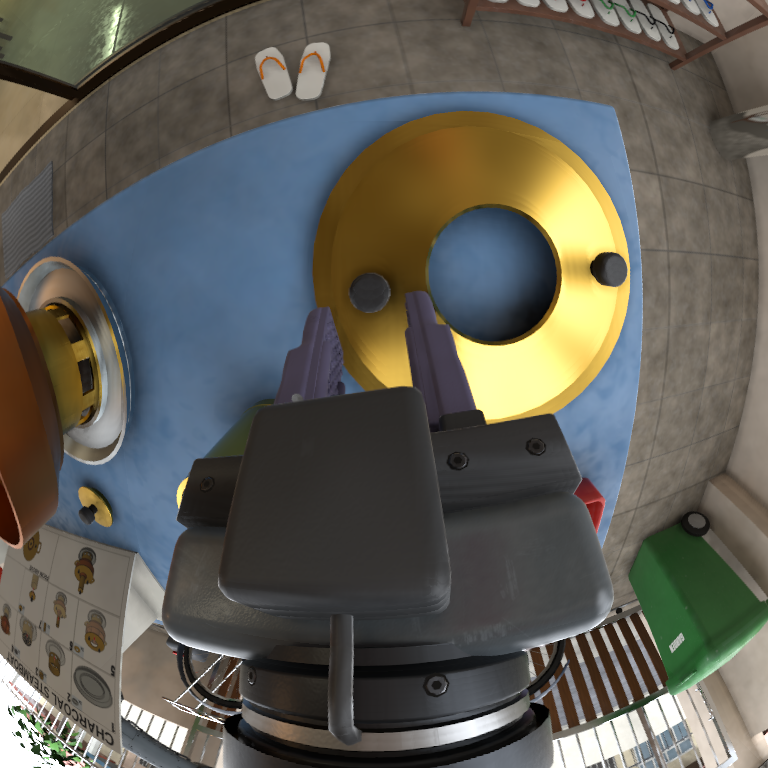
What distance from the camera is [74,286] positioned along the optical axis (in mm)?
201

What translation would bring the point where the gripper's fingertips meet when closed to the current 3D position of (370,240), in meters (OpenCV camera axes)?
(-0.002, -0.057, 0.030)

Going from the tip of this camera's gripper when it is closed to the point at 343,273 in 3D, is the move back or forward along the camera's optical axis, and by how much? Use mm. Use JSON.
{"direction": "forward", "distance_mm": 41}

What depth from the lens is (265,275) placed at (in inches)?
8.21

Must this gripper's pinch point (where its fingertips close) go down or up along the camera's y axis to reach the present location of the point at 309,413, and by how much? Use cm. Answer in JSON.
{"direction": "down", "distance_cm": 3.3}

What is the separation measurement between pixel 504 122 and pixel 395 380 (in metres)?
0.19

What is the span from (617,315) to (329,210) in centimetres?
21.1

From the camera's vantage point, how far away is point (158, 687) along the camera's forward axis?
4.578 feet

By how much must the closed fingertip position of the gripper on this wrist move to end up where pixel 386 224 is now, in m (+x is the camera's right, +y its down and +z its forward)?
(0.007, -0.065, 0.025)

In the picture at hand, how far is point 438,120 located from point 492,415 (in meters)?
0.20

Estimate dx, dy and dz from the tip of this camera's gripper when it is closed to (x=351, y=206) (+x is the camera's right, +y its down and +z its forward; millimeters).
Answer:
(-14, -80, 28)

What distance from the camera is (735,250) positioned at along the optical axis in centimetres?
81.5

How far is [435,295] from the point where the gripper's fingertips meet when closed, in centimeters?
7.3

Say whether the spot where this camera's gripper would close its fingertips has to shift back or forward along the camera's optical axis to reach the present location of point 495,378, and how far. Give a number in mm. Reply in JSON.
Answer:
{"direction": "forward", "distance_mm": 53}

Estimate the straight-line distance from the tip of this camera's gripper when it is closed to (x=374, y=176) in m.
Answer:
0.10

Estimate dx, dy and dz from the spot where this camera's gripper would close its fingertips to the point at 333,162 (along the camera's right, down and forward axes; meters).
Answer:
(-0.027, -0.115, 0.026)

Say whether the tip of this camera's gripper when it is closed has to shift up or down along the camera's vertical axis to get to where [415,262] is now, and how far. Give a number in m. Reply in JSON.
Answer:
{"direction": "up", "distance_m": 0.041}

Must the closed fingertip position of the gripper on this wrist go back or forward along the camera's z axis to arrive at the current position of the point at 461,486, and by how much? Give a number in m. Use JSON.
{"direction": "back", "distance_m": 0.091}

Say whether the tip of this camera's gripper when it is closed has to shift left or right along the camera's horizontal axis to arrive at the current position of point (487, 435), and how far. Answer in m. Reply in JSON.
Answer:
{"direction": "right", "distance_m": 0.029}

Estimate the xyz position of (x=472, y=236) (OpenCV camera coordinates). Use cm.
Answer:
(5.7, -9.5, 19.6)
